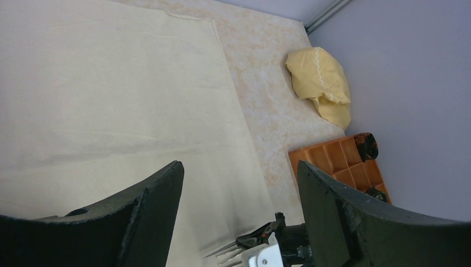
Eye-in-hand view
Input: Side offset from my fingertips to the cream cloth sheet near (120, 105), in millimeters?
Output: left by 210 millimeters
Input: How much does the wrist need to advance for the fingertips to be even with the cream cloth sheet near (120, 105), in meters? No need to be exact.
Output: about 0.23 meters
